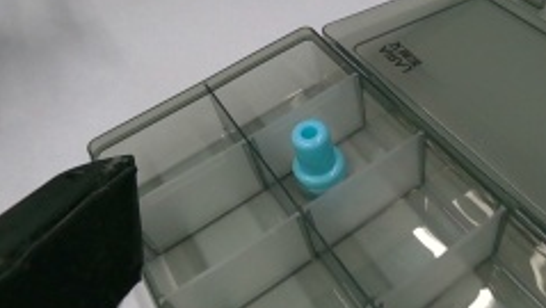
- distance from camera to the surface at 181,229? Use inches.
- 9.7 inches
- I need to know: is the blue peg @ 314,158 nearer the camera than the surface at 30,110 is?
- yes
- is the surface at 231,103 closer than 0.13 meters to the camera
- no
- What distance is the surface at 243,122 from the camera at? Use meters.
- 0.286 meters
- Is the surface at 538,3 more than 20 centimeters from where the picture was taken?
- yes
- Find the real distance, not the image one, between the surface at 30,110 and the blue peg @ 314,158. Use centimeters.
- 21.4 centimeters
